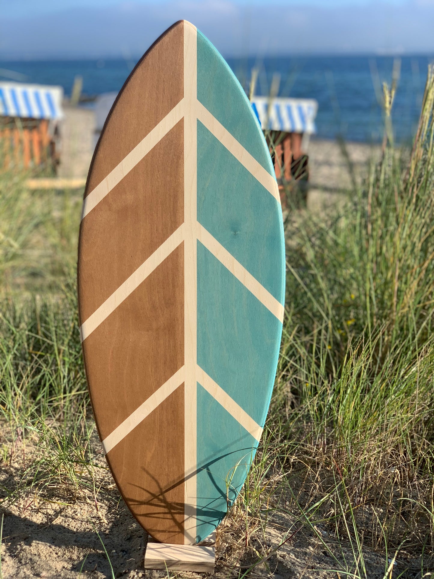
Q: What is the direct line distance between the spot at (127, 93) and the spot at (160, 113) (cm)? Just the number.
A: 5.4
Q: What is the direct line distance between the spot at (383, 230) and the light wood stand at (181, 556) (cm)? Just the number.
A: 75.8
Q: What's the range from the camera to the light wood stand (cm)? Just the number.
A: 117.1
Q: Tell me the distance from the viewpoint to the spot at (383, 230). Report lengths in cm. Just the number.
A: 158.0
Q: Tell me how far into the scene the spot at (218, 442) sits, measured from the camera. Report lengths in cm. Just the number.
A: 119.5
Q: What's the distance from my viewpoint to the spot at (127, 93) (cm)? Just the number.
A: 114.7
